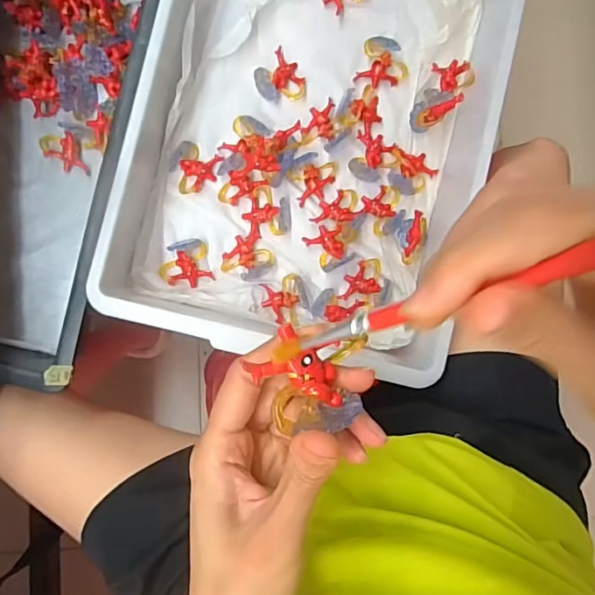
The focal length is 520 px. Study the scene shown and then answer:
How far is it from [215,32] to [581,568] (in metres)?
0.599

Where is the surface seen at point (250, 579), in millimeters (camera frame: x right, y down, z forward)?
(-19, 116, 219)

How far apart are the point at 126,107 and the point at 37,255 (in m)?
0.202

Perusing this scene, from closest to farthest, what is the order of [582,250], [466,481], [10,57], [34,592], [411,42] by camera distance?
[582,250], [466,481], [10,57], [411,42], [34,592]

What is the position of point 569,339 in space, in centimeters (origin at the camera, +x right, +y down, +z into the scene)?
(7.5, 1.1, 14.5)

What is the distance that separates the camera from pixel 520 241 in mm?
134

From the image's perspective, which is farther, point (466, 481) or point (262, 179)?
point (262, 179)

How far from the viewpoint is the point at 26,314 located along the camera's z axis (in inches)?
22.34

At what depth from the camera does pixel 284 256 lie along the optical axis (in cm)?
58.7

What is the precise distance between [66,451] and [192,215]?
0.282 m

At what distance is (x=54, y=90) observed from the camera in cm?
53.7

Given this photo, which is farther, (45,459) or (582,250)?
(45,459)

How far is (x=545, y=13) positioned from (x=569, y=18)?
0.173ft

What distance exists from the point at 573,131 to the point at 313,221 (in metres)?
0.897

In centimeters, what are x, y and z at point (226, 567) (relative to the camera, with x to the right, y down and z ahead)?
(-3.0, 11.2, 22.1)

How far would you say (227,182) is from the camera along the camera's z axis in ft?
1.904

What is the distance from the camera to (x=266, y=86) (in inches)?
22.71

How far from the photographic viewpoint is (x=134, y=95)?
19.06 inches

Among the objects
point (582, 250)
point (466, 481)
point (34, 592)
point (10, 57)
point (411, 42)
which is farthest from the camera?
point (34, 592)

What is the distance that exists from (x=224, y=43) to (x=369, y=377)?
1.535 feet

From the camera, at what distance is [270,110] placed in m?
0.590

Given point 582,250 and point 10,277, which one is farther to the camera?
point 10,277

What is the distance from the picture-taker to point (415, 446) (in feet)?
1.356
